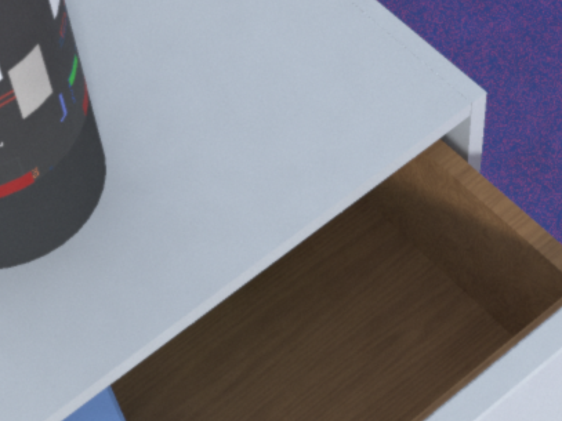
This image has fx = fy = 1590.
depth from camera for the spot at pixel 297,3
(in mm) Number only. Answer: 592
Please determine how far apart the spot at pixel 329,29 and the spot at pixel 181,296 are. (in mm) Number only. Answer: 123
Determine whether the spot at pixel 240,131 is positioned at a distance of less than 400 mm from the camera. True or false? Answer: false
